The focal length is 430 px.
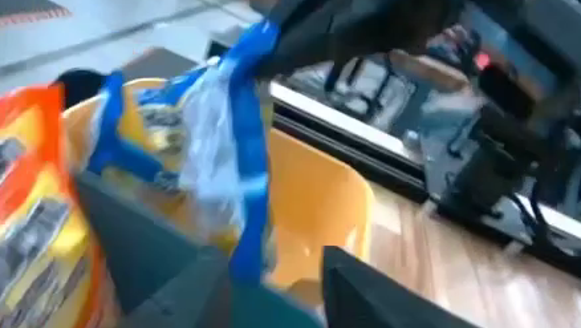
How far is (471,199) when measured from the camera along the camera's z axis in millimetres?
530

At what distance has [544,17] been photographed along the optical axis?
0.172m

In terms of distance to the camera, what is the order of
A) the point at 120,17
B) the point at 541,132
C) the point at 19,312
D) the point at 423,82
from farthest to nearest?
the point at 120,17 > the point at 423,82 > the point at 541,132 > the point at 19,312

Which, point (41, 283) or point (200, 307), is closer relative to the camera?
point (200, 307)

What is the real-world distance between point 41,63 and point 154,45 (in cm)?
99.8

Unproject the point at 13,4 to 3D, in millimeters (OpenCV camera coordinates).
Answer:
(-1908, -1104, 2819)

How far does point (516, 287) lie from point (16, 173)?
47.3cm

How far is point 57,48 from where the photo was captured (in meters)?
2.529

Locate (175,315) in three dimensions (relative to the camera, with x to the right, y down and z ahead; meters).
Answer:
(-0.018, 0.024, 0.065)

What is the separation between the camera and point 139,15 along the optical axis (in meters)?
3.673

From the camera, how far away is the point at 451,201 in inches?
20.61

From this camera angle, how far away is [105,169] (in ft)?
0.848

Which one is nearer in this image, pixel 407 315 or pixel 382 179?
pixel 407 315

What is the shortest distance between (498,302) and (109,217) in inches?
15.01

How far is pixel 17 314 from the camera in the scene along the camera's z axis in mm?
132

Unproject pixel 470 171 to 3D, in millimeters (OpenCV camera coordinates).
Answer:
(208, 10, 528)

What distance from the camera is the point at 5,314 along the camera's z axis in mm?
129

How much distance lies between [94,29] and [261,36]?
10.709 feet

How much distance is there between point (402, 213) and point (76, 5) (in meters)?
3.535

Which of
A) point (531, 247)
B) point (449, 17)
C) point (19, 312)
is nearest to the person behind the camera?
point (19, 312)

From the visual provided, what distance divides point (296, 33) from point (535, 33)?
90mm

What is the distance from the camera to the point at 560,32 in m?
0.171

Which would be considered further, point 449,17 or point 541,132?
point 541,132
